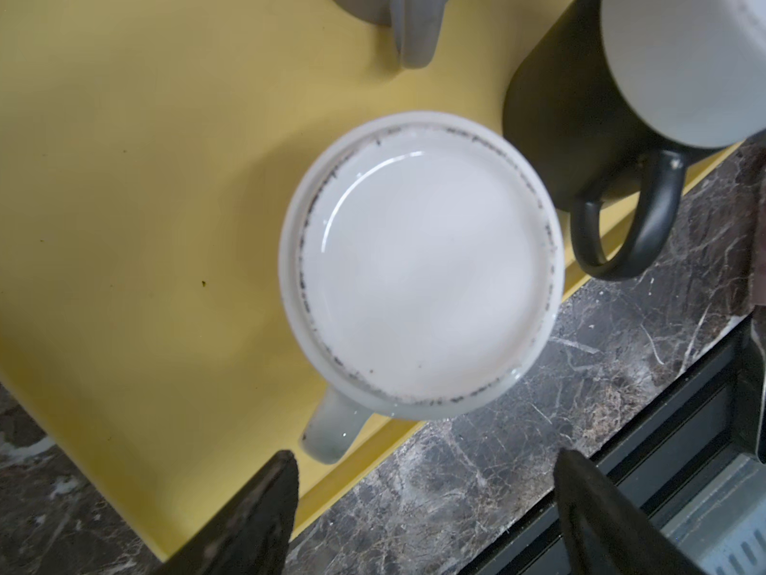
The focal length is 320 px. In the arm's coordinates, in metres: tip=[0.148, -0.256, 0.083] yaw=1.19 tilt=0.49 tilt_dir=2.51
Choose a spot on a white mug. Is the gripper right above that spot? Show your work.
White mug: pixel (422, 264)
Spot straight below the gripper: (405, 392)
Gap right in the image ~ -0.002 m
Gap up in the image ~ 0.058 m
Image right, in the arm's axes = (cos(yaw), sin(yaw)) = (cos(1.19), sin(1.19)) = (0.372, 0.928)
Image up, in the arm's axes = (-sin(yaw), cos(yaw)) = (-0.928, 0.372)
Move = gap right * image right + gap up * image up = -0.002 * (0.372, 0.928) + 0.058 * (-0.928, 0.372) = (-0.055, 0.020) m
New position = tip + move = (0.148, -0.256) + (-0.055, 0.020) = (0.093, -0.236) m
Length of the move = sqrt((-0.055)**2 + 0.020**2) = 0.059 m
Lined up (within 0.02 m)? 0.059 >= 0.02, so no
